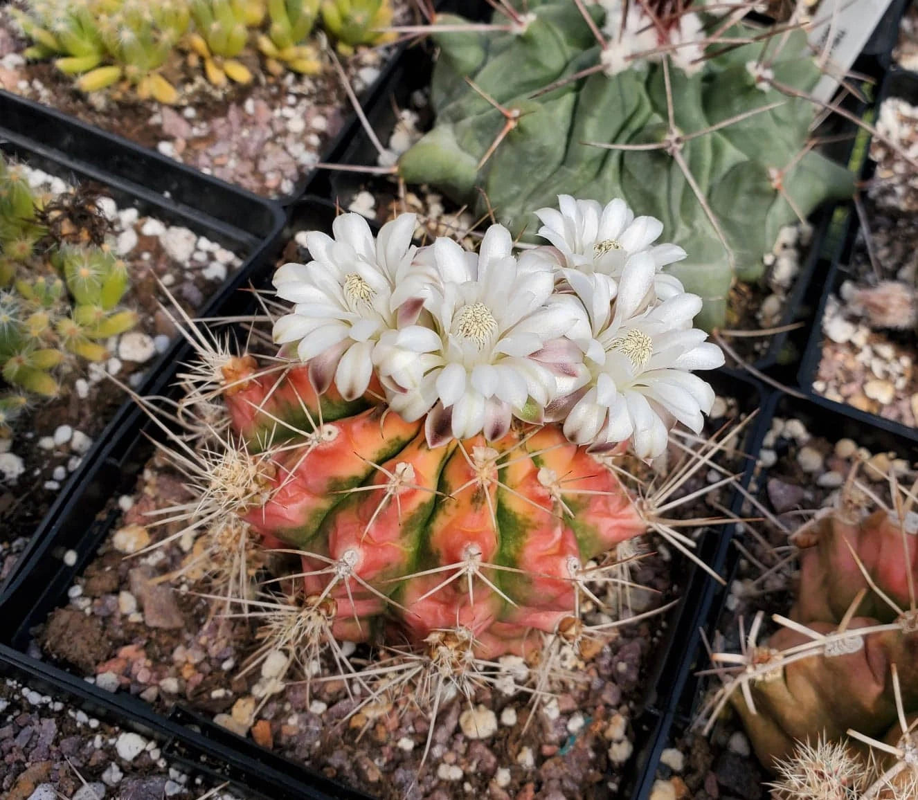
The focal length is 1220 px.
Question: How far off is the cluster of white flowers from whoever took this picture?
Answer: Roughly 185 mm.

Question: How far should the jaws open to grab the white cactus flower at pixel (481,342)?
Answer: Roughly 32 mm.

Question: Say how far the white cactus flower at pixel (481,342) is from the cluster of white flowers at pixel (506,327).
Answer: Roughly 5 mm.

